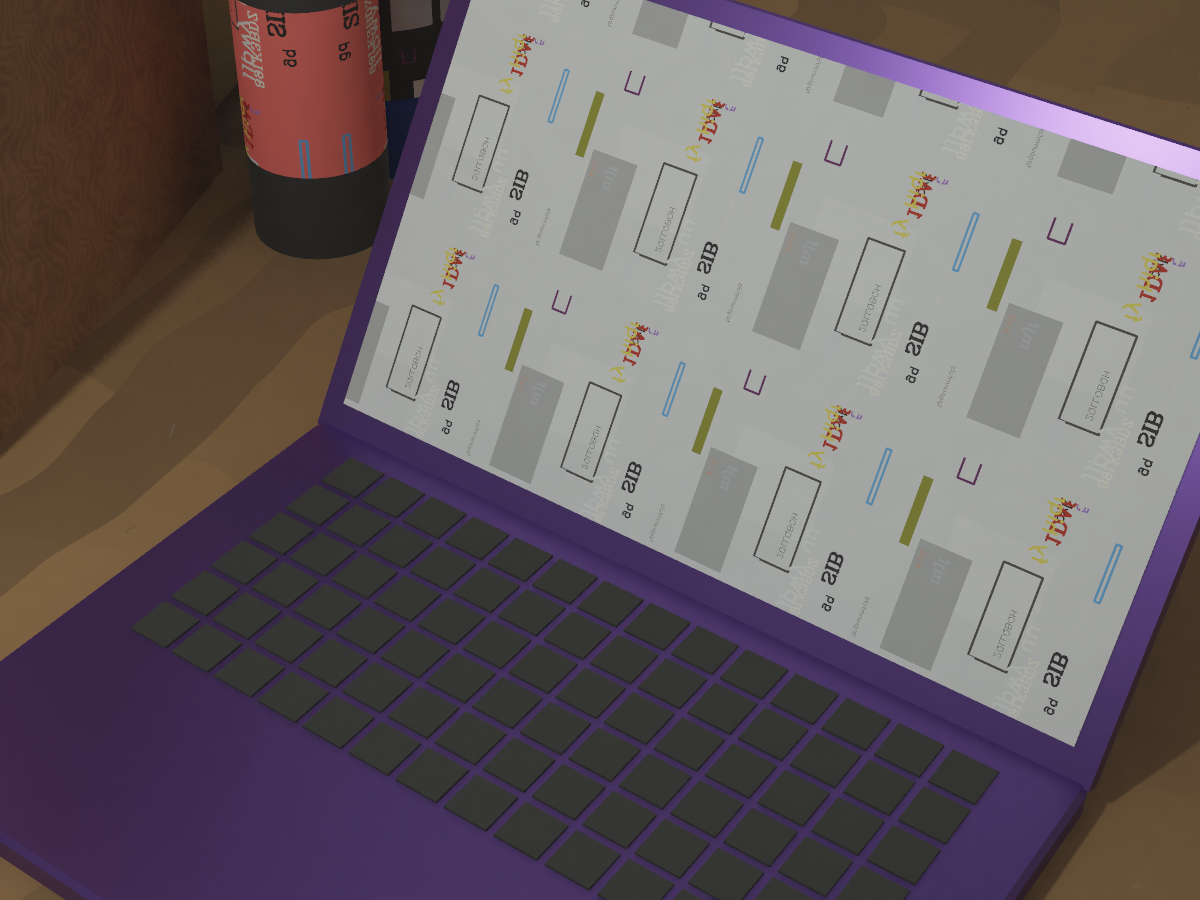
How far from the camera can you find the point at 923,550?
2.137 ft

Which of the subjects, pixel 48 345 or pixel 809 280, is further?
pixel 48 345

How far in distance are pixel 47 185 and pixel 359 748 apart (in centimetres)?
27.5

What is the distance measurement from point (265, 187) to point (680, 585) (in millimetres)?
284

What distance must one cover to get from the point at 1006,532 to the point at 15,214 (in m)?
0.380

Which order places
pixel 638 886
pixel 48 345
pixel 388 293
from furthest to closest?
pixel 48 345 > pixel 388 293 > pixel 638 886

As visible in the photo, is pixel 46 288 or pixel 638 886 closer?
pixel 638 886

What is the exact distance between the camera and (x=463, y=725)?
644 mm

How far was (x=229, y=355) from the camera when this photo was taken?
819 millimetres

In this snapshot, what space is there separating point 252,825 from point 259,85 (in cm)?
33.9

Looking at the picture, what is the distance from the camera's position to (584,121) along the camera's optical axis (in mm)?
710

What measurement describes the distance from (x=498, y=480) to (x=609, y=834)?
0.535 feet

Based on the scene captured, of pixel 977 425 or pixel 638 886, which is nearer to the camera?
pixel 638 886

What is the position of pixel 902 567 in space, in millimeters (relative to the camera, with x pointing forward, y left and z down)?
(655, -97, 38)

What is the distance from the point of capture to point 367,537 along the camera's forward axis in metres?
0.713

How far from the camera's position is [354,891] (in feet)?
1.946

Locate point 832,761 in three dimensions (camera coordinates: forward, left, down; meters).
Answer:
(0.633, -0.072, 0.096)

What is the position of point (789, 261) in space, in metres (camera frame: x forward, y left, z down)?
(0.673, -0.062, -0.062)

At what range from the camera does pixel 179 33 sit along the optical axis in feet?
2.830

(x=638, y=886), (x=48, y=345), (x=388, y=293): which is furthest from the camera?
(x=48, y=345)

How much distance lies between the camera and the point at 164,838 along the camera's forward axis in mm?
608

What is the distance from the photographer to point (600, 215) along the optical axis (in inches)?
27.85

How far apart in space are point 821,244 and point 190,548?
241mm
